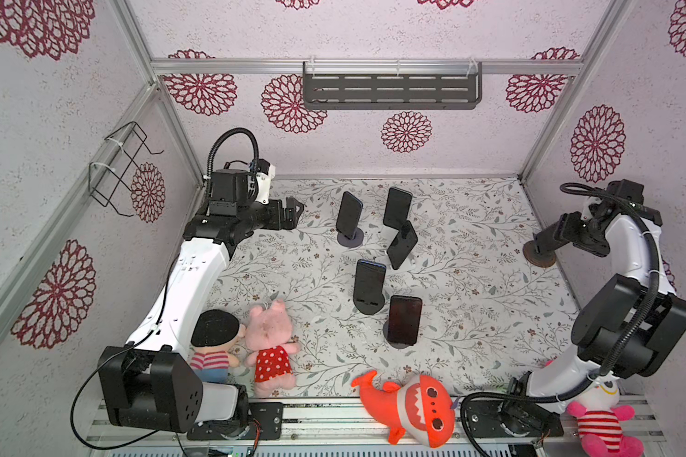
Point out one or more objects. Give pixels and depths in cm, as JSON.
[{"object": "dark round phone stand", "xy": [400, 345], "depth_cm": 84.6}, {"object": "black phone reddish screen", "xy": [405, 316], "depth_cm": 78.8}, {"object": "pink pig plush toy", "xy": [269, 326], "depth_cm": 81.7}, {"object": "black slab phone stand", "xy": [367, 299], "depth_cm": 88.9}]
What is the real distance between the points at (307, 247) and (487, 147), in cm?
71.0
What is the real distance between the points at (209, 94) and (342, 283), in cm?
68.3
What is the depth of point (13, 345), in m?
0.586
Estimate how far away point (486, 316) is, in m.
0.915
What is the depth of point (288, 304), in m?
0.940
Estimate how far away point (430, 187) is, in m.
1.217
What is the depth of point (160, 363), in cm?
40.0
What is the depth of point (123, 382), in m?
0.404
